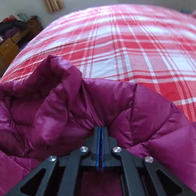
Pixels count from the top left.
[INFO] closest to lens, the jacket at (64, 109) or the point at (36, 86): The jacket at (64, 109)
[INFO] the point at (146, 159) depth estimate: 2.3 in
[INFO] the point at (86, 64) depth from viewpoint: 7.6 in
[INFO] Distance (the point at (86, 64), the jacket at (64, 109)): 4.6 in
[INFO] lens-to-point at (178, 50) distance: 6.6 in
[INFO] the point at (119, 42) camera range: 8.3 in
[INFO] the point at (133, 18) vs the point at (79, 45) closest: The point at (79, 45)
